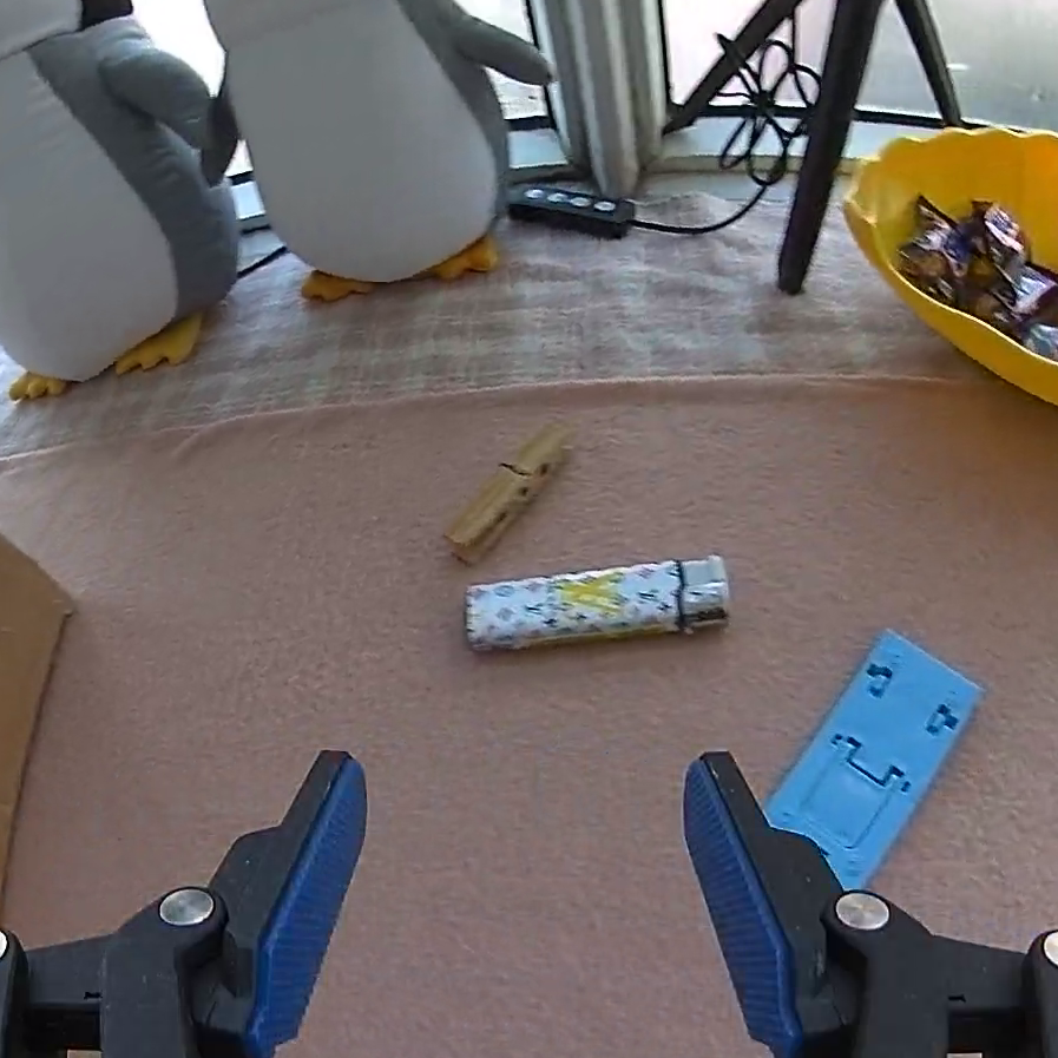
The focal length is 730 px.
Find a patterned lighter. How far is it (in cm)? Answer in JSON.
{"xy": [672, 593], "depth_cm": 22.1}
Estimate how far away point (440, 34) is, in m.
0.245
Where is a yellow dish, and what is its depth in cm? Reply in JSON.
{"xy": [961, 168], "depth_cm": 27.9}
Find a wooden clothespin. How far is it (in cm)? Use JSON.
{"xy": [521, 477], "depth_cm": 25.1}
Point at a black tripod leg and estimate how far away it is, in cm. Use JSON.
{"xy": [928, 34], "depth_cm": 24.0}
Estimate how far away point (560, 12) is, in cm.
28.0
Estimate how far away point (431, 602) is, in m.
0.246
